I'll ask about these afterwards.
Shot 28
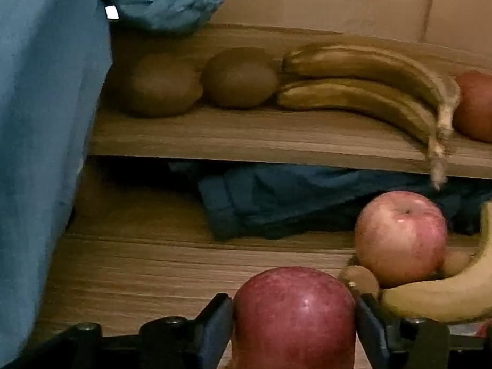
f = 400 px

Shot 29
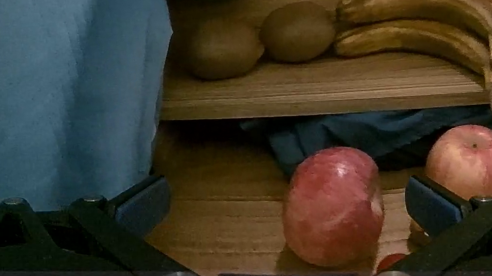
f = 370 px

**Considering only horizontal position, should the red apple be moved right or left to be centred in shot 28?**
left

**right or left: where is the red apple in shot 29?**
right

